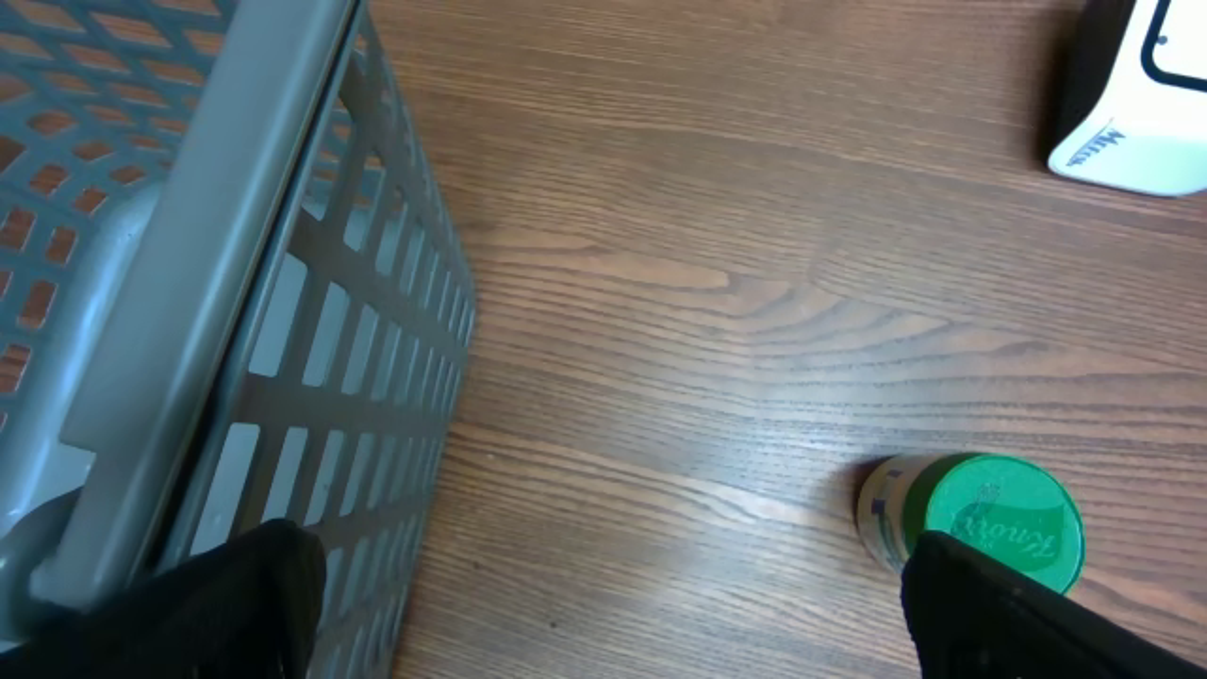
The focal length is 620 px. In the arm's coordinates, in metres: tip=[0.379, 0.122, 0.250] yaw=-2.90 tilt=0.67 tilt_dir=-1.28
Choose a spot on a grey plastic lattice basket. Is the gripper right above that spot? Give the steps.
Grey plastic lattice basket: at (236, 302)
Spot straight below the gripper: (618, 497)
Gap right in the image ≈ -0.050 m
Gap up in the image ≈ 0.035 m
Image right, in the arm's axes = (cos(yaw), sin(yaw)) = (cos(-2.90), sin(-2.90)) = (-0.971, -0.239)
Image up, in the arm's axes = (-sin(yaw), cos(yaw)) = (0.239, -0.971)
Move = gap right × image right + gap up × image up = -0.050 × (-0.971, -0.239) + 0.035 × (0.239, -0.971) = (0.057, -0.022) m
New position = tip + move = (0.379, 0.122) + (0.057, -0.022) = (0.436, 0.100) m
Distance to move = √(0.057² + (-0.022)²) = 0.061 m
Lined up (within 0.02 m)? 0.061 ≥ 0.02, so no
